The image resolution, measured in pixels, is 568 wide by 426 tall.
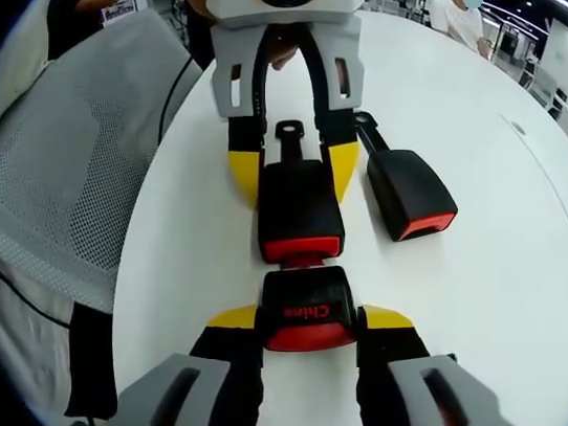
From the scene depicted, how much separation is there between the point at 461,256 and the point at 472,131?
0.208 metres

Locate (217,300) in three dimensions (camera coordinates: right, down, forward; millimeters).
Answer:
(-45, 59, 137)

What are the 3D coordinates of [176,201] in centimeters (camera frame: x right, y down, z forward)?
(-9.8, -1.1, 18.5)

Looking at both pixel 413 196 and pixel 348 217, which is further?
pixel 348 217

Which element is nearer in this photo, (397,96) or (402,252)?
(402,252)

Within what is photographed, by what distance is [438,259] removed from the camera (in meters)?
0.138

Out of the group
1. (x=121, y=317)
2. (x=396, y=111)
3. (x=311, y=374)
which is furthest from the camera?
(x=396, y=111)

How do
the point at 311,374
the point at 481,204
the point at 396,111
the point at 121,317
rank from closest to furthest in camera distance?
the point at 311,374
the point at 121,317
the point at 481,204
the point at 396,111

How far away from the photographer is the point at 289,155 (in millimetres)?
189

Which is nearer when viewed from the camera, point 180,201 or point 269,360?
point 269,360

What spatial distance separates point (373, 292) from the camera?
0.432 feet

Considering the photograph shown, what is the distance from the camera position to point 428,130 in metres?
0.214

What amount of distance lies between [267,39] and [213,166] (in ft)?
0.425

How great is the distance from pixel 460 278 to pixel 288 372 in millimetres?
144

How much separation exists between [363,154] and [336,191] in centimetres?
6.7

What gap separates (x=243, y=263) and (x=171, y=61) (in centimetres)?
38.5

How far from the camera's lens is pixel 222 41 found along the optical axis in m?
0.101

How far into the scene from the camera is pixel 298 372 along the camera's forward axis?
10.9 cm

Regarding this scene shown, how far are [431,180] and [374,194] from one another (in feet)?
0.157

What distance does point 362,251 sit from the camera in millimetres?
148

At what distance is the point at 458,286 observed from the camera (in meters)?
0.124

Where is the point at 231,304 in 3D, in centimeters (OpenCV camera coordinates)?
(-3.6, 6.0, 13.5)

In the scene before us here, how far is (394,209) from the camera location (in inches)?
5.47
